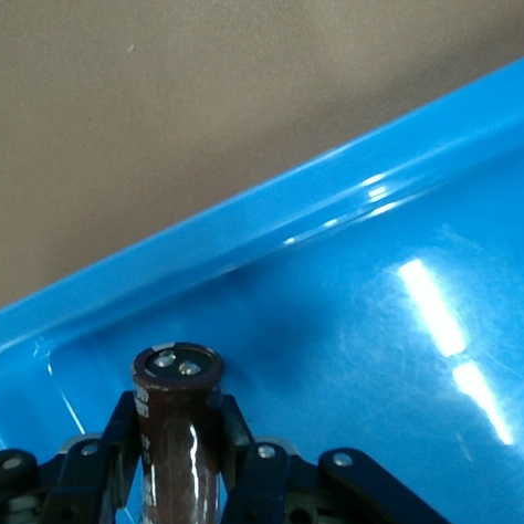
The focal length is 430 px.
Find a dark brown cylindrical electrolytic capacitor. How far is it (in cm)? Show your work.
Location: (177, 375)
Edges: (142, 436), (220, 436)
Apparent span = 220 − 142 = 78 px
Actual span ≈ 2.4 cm
Depth = focal length × actual span ÷ apparent span = 430 × 2.4 ÷ 78 = 13.2 cm
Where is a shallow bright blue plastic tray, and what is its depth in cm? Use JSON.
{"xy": [371, 292], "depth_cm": 15.0}
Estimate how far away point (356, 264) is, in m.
0.15
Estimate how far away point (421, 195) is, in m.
0.14
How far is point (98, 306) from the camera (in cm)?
13.9
